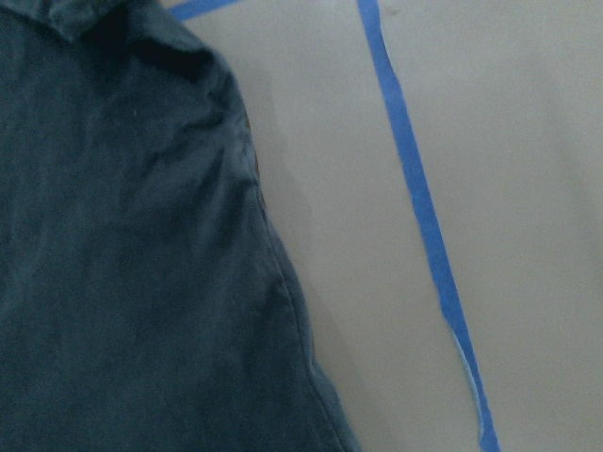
point (x=252, y=414) depth value = 22.1 cm
point (x=553, y=266) to point (x=590, y=81) straight line = 9.0 cm
point (x=509, y=102) distance from viewpoint = 21.3 cm
distance point (x=509, y=102) to point (x=252, y=414) = 20.1 cm
depth of point (x=187, y=229) = 23.1 cm
camera range to point (x=553, y=266) = 20.8 cm
